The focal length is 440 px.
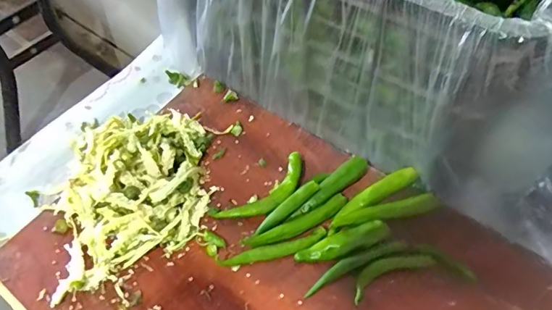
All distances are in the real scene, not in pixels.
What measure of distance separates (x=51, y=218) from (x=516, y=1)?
59.4cm

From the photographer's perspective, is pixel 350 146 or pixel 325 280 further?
pixel 350 146

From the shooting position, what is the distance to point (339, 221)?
51.8 cm

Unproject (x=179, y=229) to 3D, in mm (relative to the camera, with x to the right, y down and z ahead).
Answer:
(-117, 91, 527)

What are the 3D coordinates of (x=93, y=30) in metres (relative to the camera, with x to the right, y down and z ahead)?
(-0.686, -0.466, 1.633)

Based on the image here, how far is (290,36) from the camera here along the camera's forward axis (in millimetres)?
473

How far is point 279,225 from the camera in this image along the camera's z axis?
20.40 inches

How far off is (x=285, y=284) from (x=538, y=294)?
0.893ft

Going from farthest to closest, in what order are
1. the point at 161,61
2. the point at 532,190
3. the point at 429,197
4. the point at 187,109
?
the point at 161,61 > the point at 187,109 > the point at 429,197 > the point at 532,190

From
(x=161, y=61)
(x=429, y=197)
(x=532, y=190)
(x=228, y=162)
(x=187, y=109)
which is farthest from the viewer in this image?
(x=161, y=61)

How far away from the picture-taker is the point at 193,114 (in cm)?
65.4

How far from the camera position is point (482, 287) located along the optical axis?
0.476 m

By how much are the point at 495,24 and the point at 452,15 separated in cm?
3.3

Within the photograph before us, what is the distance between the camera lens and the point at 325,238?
0.509 meters

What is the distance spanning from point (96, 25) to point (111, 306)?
140.6 cm

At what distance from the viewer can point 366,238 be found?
500 mm

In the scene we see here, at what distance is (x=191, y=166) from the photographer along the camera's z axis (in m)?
0.575

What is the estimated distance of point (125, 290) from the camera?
49.4cm

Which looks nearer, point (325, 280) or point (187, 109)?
point (325, 280)

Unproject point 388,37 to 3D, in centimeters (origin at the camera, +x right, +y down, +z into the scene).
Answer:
(10.7, -11.2, 41.4)

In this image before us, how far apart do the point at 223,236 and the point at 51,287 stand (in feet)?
0.661

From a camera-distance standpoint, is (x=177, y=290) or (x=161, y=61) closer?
(x=177, y=290)

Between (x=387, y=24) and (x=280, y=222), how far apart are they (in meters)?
0.253
